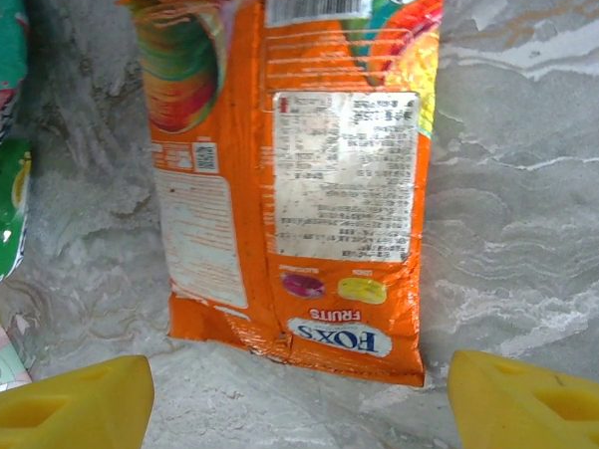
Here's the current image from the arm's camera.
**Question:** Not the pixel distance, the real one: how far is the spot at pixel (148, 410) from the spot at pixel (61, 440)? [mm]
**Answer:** 35

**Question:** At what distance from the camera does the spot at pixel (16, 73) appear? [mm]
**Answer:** 185

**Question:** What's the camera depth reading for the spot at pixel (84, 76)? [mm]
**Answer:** 225

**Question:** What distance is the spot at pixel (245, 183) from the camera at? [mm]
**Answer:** 146

